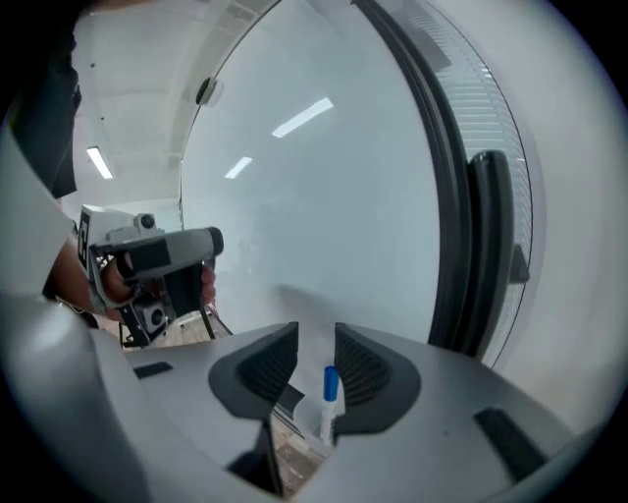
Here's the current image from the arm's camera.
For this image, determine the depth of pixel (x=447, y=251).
7.3 centimeters
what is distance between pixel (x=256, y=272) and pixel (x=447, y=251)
24.3 centimeters
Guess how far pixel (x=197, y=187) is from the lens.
42.0 centimeters
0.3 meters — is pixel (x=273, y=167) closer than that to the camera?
Yes
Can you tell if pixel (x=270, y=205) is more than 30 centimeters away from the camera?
No
